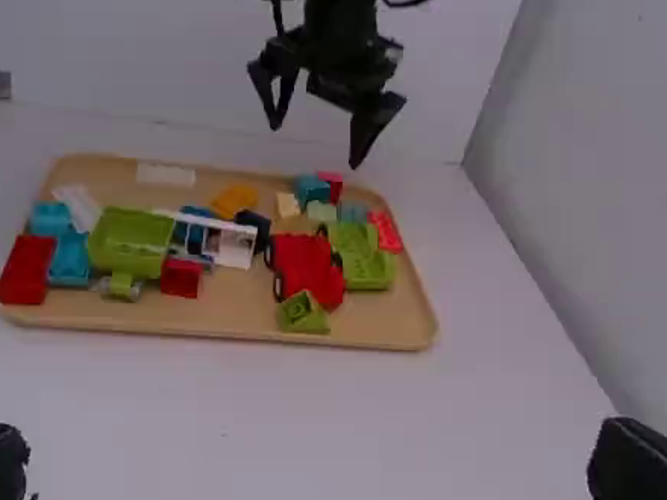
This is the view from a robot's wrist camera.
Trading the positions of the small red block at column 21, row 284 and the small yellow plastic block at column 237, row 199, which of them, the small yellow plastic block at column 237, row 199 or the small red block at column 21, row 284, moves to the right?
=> the small red block
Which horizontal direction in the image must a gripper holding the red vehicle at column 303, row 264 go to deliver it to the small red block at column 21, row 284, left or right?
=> left
